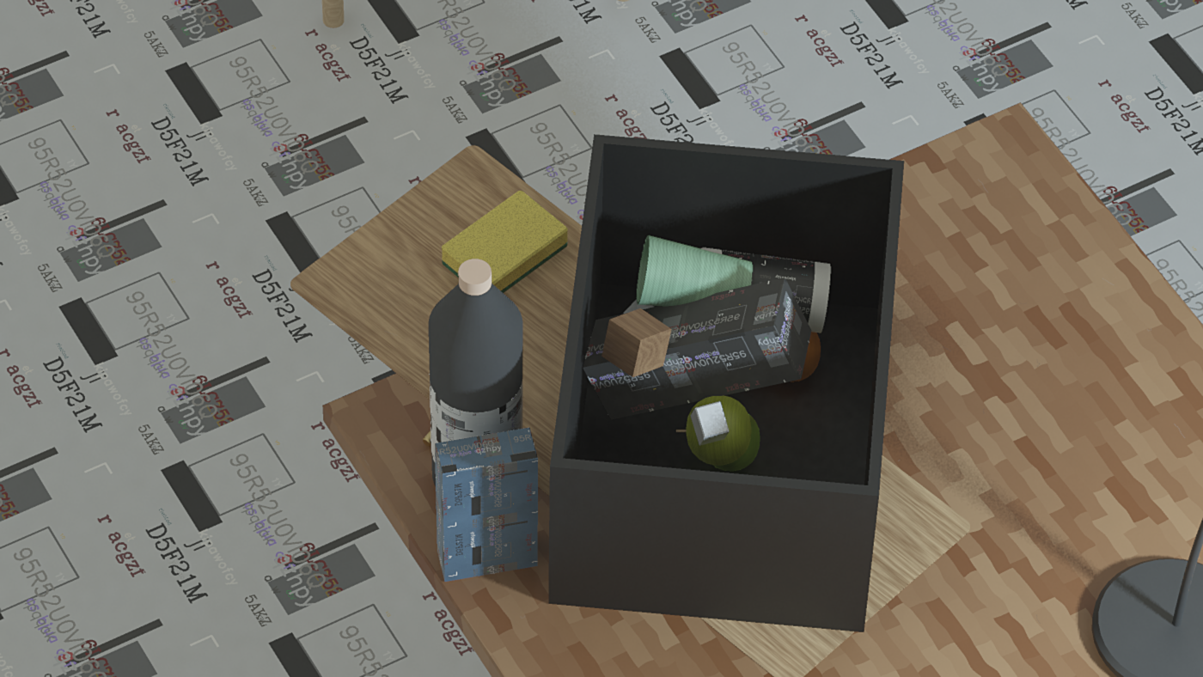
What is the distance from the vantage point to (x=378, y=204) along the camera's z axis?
18.188 feet

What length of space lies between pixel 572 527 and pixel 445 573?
0.168m

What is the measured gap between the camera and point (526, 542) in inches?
164.44

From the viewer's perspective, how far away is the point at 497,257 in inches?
173.50

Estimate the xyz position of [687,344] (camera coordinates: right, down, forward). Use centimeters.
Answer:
(8.2, 0.6, 416.5)

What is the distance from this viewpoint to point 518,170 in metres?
5.581

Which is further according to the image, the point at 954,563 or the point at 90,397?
the point at 90,397

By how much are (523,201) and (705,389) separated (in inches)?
14.25

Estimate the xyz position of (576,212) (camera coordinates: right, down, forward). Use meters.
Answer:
(-0.032, -0.158, 5.540)

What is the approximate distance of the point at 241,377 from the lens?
537.2 centimetres

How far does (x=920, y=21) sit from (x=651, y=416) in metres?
1.553

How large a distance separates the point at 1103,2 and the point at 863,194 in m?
1.585

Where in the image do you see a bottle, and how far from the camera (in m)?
(474, 360), 4.067 m

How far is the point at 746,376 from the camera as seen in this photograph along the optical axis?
4178 mm

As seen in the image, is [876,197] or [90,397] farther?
[90,397]

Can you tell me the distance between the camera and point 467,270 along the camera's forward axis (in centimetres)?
403.4

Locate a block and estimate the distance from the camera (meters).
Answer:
(710,423), 4.133 meters

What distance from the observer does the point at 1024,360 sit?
4374mm

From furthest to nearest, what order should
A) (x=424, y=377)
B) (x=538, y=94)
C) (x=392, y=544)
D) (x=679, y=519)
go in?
1. (x=538, y=94)
2. (x=392, y=544)
3. (x=424, y=377)
4. (x=679, y=519)
